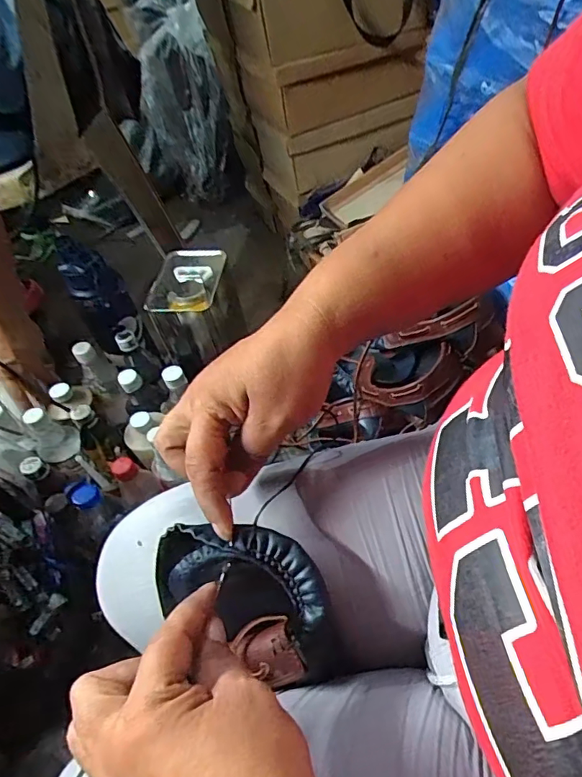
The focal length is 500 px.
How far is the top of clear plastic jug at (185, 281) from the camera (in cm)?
83.4
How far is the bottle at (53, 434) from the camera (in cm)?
76.2
